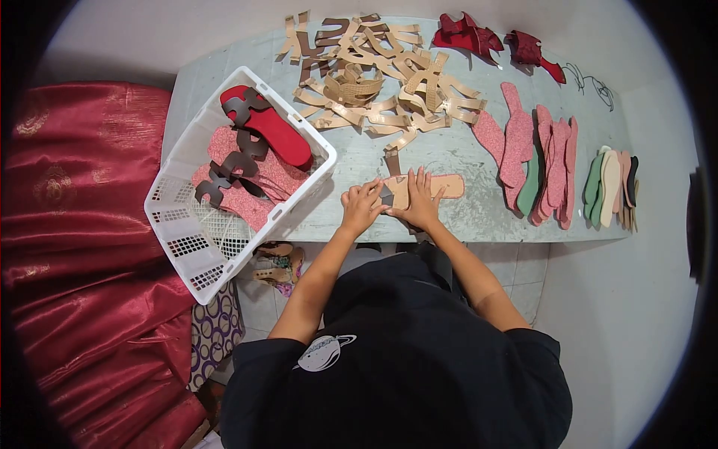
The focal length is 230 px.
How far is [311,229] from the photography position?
574 millimetres

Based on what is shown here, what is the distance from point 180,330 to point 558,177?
1.44 metres

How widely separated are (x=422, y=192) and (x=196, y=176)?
538 millimetres

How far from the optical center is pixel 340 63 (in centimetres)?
49.7

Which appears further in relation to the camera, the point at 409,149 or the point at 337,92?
the point at 409,149

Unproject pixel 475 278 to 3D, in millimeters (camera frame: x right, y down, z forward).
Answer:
(203, 88, 338)

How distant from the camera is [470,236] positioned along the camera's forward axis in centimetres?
52.8

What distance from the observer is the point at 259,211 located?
0.53 m

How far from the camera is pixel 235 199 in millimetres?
500

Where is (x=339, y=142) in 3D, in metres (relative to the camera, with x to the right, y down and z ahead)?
(-0.033, -0.205, 0.545)

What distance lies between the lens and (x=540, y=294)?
117.5 centimetres

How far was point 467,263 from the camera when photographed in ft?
1.17

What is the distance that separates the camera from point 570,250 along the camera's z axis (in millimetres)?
1125

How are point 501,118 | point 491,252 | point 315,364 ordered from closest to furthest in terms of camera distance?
1. point 315,364
2. point 501,118
3. point 491,252

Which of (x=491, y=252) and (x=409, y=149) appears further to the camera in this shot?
(x=491, y=252)

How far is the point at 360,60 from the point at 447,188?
0.39 meters

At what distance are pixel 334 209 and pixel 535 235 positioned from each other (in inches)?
22.22

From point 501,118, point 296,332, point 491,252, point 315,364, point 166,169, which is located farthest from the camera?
point 491,252

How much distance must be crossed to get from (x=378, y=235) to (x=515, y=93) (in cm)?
58.7

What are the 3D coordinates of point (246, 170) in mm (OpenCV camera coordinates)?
(-212, -110, 420)

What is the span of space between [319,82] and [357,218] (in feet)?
1.24

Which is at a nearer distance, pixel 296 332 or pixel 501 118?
pixel 296 332

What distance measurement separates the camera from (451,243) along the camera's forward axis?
16.09 inches
